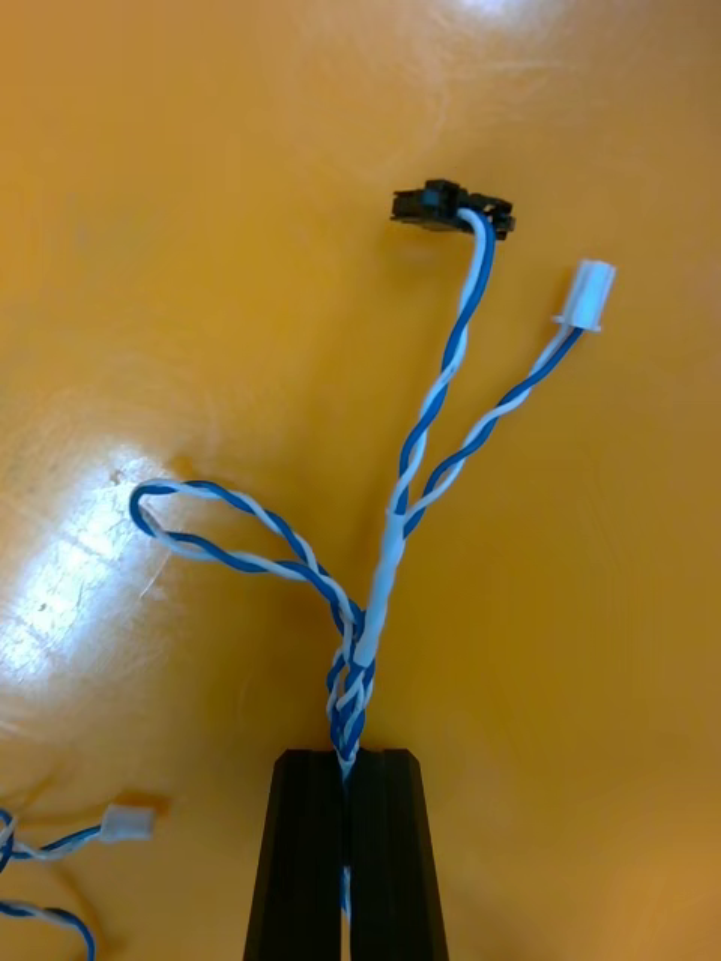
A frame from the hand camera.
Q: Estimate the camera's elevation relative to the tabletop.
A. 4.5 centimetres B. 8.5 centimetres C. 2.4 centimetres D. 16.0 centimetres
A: B. 8.5 centimetres
